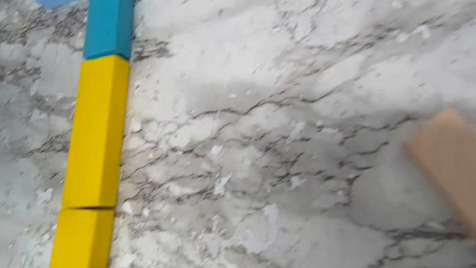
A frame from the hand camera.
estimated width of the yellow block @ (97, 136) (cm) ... 3.3
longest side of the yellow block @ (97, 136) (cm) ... 9.0
